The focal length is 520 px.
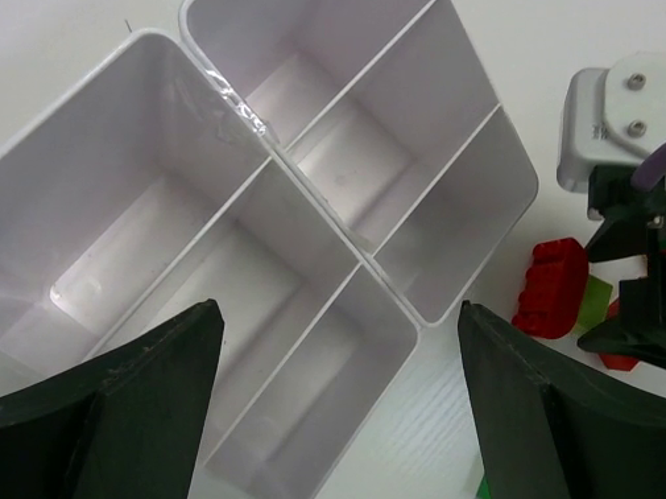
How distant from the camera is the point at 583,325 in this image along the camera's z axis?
30.5cm

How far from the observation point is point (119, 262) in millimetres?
259

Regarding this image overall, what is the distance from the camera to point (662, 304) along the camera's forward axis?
0.19 metres

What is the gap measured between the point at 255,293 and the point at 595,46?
0.978ft

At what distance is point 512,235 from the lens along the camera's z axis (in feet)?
1.06

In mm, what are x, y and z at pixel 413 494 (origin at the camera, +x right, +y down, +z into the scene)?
(45, 137, 287)

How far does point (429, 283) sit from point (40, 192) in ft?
0.62

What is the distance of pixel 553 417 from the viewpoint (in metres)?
0.08

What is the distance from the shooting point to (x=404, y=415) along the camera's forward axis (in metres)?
0.29

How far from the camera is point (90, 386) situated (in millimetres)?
89

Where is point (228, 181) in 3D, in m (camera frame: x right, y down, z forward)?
(-0.044, -0.029, 0.221)

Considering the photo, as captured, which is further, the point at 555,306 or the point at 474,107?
the point at 555,306

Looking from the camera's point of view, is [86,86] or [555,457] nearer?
[555,457]

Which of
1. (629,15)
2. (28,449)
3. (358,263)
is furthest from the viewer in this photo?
(629,15)

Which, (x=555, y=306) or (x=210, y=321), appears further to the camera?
(x=555, y=306)

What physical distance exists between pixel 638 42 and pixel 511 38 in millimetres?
114

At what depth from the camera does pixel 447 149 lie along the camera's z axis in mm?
268

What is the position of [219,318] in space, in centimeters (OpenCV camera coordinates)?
(-3.4, 2.1, 15.8)

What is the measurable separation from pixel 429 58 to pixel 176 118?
112 millimetres

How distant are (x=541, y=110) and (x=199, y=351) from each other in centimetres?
29.6

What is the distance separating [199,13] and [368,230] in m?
0.16

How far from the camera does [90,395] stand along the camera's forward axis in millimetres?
84

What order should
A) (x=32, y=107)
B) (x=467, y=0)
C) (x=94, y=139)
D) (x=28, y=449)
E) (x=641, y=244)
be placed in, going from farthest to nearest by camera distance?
1. (x=467, y=0)
2. (x=641, y=244)
3. (x=32, y=107)
4. (x=94, y=139)
5. (x=28, y=449)
